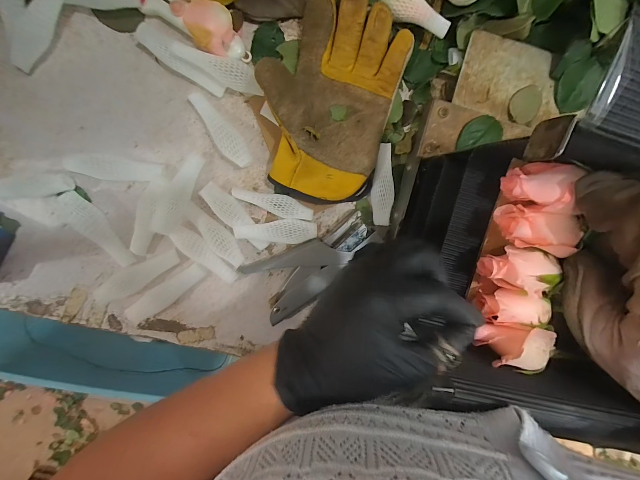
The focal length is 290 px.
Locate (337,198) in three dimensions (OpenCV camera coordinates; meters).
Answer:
(0.019, -0.043, 0.302)

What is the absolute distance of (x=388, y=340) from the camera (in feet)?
0.50

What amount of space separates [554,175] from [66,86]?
0.43 m

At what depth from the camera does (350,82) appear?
295mm

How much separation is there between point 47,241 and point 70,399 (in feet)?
4.65

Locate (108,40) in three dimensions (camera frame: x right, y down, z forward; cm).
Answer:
(-20.4, -19.3, 27.8)

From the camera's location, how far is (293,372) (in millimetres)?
167

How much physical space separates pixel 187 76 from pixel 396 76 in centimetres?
20.7

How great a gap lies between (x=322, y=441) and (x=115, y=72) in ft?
1.20

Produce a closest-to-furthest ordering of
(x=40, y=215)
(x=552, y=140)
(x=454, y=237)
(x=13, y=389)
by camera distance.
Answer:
(x=552, y=140), (x=454, y=237), (x=40, y=215), (x=13, y=389)

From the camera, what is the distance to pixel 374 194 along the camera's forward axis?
1.041 feet

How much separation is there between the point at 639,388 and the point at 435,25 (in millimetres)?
325

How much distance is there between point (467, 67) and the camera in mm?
292

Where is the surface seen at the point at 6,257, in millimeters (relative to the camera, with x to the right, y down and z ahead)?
(-321, 18, 295)

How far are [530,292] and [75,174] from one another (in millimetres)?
405

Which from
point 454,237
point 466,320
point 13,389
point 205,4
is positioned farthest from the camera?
point 13,389

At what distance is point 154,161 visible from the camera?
0.29 metres

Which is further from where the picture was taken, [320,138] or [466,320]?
[320,138]

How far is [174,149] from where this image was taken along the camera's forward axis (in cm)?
29.7

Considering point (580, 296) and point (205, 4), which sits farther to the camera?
point (205, 4)

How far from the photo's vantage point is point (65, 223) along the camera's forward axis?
290mm

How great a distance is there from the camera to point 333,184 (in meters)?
0.30
